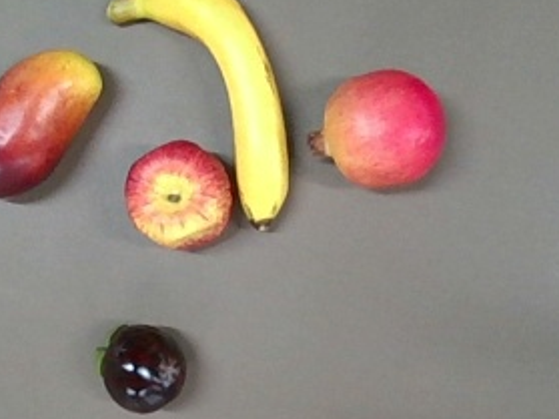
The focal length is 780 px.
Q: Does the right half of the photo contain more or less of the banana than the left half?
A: less
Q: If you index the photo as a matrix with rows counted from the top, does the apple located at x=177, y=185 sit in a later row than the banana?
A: yes
